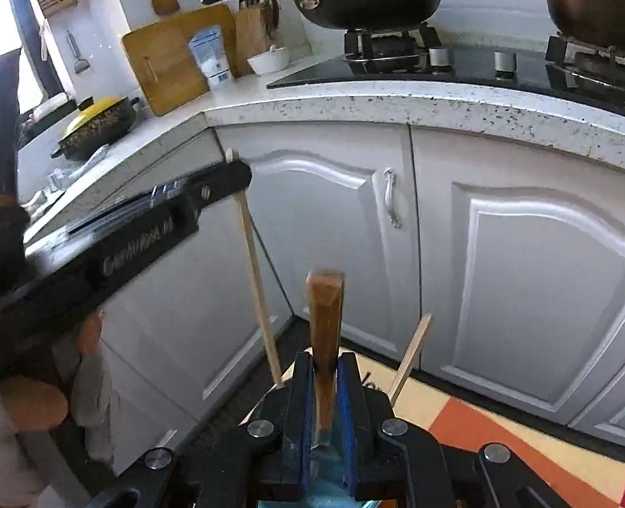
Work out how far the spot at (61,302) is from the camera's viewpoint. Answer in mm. The camera is separated from the spot at (61,302) by 75 millimeters.
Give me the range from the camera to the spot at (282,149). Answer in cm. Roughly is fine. Along the camera's viewing axis, the spot at (282,149) is 59 centimeters out.
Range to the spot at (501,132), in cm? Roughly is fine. The camera sees the spot at (501,132) at a depth of 31 centimeters.
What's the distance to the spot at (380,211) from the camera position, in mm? Looking through the camera, the spot at (380,211) is about 550 millimeters away.
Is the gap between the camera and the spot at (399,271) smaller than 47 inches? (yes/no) Yes.
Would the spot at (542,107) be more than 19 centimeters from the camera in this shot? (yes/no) Yes.
